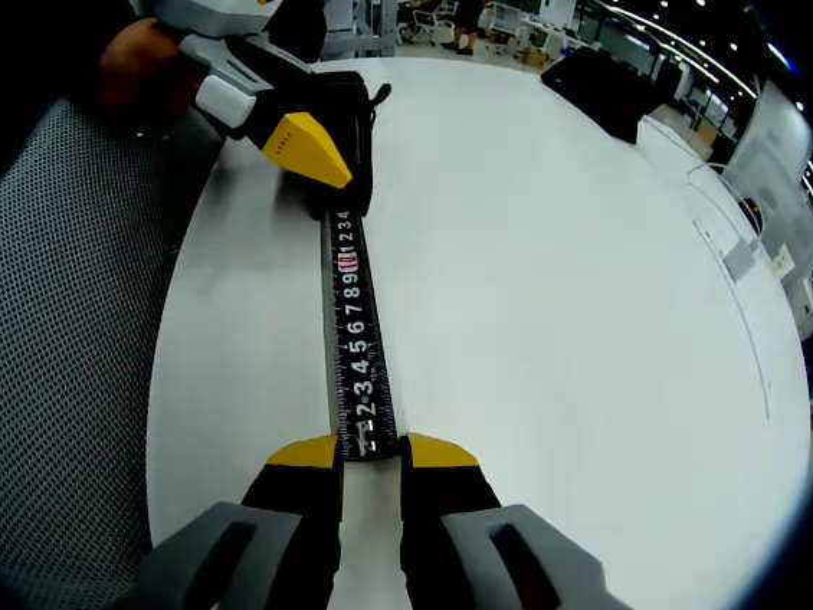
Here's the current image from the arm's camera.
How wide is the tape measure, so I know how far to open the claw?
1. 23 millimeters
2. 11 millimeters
1.
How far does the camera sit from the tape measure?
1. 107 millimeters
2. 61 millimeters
1.
